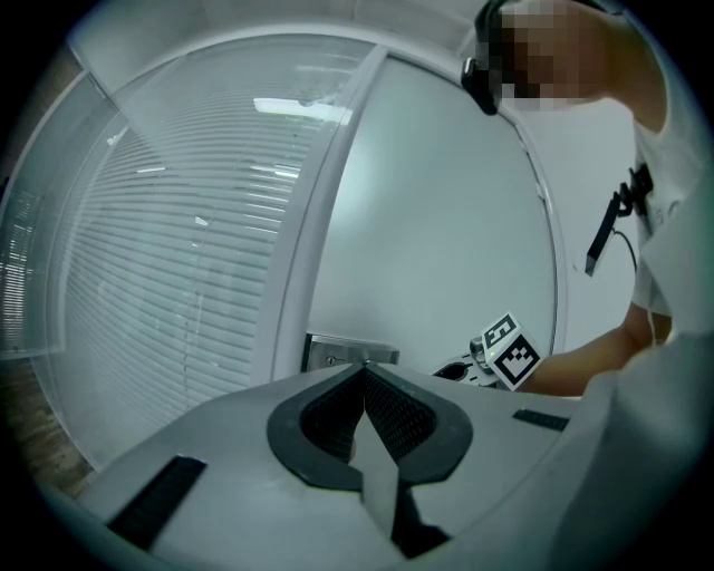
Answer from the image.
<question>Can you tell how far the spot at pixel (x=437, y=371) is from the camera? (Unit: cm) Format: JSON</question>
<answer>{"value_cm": 26.7}</answer>
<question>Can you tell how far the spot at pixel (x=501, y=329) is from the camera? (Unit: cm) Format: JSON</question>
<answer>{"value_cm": 20.6}</answer>
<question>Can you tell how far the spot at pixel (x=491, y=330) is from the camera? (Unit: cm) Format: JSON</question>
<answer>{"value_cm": 22.2}</answer>
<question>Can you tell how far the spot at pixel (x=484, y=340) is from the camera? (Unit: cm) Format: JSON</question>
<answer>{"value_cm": 21.6}</answer>
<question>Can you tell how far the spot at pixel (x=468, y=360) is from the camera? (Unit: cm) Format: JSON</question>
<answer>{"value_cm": 24.4}</answer>
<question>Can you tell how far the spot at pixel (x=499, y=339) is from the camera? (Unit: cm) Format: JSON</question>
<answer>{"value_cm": 19.1}</answer>
